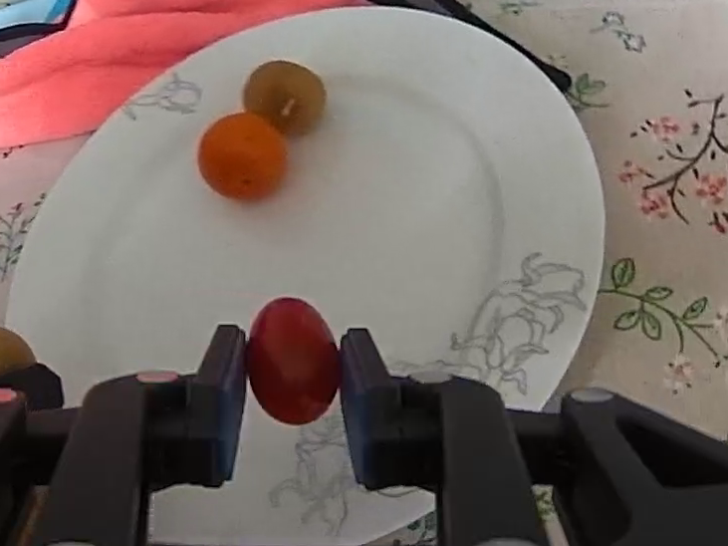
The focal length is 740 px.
(1) The red tomato-like fruit and the small orange located at (239,149): which of them is farther from the lens?
Solution: That's the small orange.
(2) How wide must the gripper open to fit around the small orange located at (239,149) in centimeters?
Solution: Approximately 3.0 cm.
(3) Looking at this photo, what's the depth of the white plate in centimeters?
Solution: Roughly 22.7 cm.
